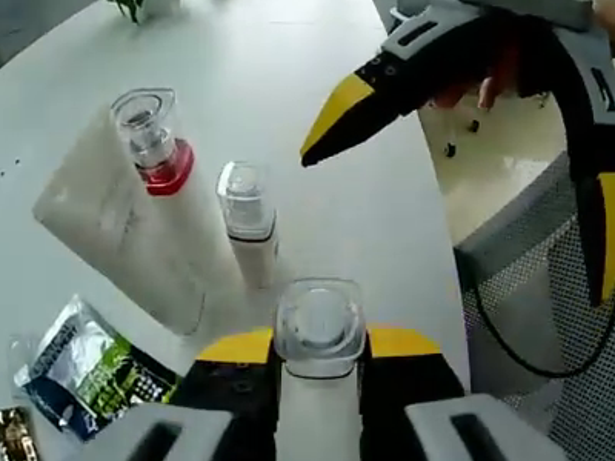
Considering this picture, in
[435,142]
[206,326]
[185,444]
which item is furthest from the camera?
[435,142]

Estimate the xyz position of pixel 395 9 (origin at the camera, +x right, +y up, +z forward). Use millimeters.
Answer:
(438, 1030, 1241)

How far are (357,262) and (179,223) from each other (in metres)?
0.16

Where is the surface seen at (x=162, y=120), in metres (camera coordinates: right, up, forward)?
(-0.079, 0.057, 0.155)

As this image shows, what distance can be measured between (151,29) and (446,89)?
2.548 feet

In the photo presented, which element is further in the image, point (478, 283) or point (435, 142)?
point (435, 142)

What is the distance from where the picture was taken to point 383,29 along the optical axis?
613 millimetres

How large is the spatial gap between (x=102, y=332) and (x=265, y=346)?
0.709 ft

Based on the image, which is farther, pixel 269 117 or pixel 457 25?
pixel 269 117

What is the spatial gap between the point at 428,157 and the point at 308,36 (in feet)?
1.29

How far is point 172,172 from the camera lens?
17.0 centimetres

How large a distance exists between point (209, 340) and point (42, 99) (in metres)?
0.60

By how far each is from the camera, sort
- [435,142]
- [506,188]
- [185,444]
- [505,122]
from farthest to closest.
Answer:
1. [505,122]
2. [435,142]
3. [506,188]
4. [185,444]

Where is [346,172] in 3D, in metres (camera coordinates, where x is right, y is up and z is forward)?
(0.043, 0.063, 0.349)

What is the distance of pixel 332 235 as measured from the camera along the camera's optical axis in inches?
11.89

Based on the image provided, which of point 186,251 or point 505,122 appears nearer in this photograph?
point 186,251

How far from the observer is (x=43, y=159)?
0.35 m

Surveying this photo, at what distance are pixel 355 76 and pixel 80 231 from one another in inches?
5.51

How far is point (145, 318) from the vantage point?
24.6 centimetres

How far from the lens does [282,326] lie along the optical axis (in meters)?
0.10

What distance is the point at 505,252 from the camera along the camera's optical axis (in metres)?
0.25

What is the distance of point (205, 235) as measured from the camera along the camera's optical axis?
0.22 m

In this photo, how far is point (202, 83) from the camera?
0.46 m
